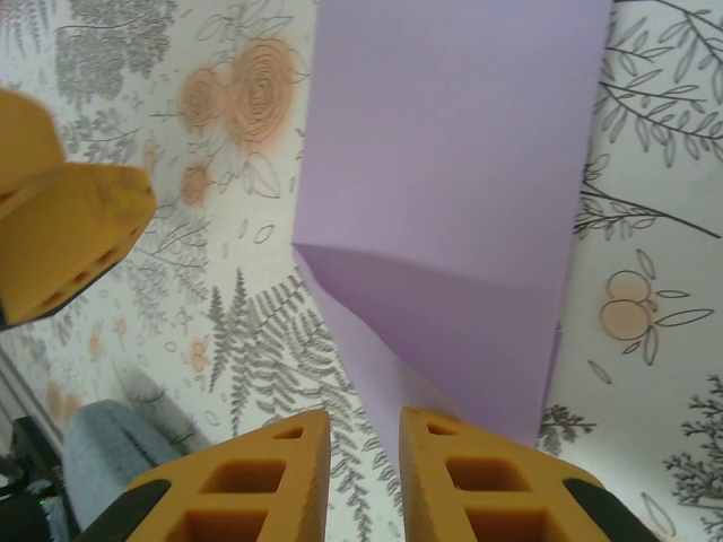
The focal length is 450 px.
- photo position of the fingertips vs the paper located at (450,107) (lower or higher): lower
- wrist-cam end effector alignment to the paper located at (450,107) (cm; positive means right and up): (2.5, 5.7)
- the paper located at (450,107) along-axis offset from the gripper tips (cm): 6.8
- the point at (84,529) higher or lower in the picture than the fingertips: lower
